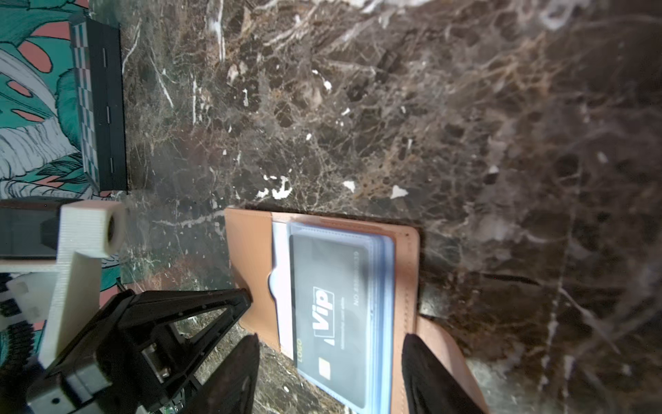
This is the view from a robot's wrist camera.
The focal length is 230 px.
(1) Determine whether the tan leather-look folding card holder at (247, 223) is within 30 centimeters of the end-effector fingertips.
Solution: Yes.
